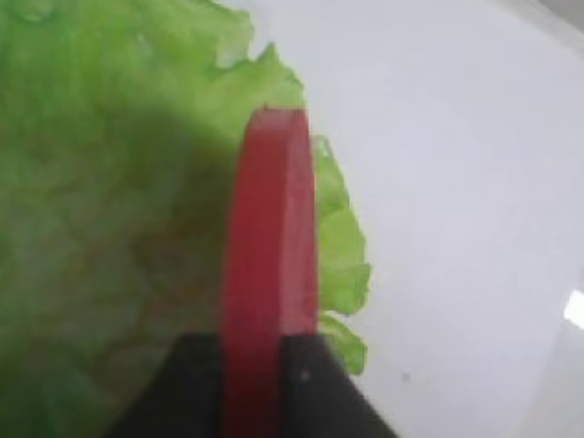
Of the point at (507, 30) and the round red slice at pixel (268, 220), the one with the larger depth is the point at (507, 30).
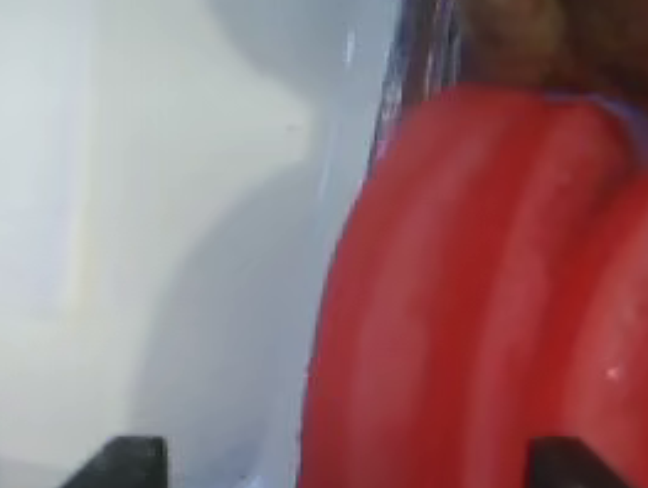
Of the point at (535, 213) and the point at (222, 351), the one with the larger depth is the point at (222, 351).
